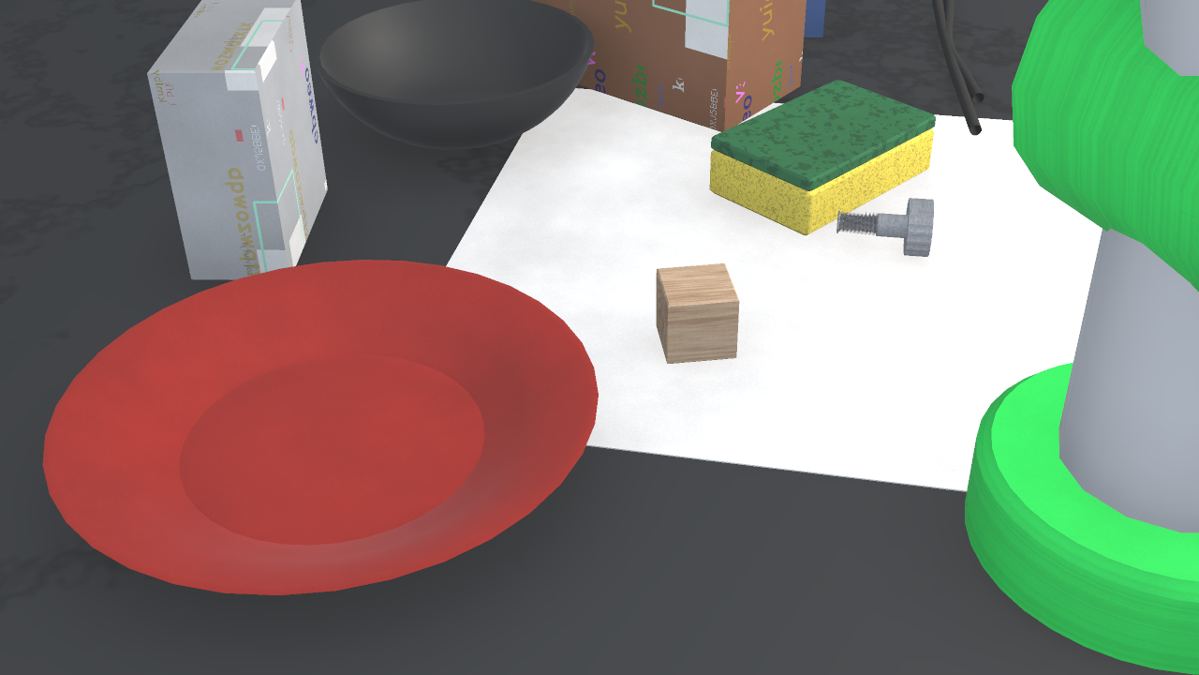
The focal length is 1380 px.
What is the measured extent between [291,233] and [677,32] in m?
0.218

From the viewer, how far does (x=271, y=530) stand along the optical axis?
0.442 metres

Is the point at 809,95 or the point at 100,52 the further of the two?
the point at 100,52

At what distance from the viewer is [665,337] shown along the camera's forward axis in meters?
0.518

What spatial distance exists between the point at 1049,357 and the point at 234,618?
0.308m

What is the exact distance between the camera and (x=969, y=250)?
58.5 centimetres

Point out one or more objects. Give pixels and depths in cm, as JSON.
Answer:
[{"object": "plate", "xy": [320, 427], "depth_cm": 48.5}, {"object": "bolt", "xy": [896, 225], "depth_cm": 57.4}]

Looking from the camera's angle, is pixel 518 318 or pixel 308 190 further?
pixel 308 190

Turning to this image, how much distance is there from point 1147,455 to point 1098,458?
0.017 metres

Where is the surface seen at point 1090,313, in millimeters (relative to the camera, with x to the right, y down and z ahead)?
(138, -7, 389)

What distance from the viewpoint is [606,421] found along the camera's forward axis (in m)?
0.492

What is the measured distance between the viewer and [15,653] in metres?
0.406

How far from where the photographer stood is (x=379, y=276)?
539 mm

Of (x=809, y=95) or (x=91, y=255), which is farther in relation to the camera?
(x=809, y=95)

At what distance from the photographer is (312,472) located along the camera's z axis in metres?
0.465

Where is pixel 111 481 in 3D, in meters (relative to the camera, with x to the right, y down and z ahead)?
(-0.158, 0.047, 0.448)

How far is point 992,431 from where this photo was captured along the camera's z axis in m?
0.428

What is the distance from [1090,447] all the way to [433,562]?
19.3 centimetres
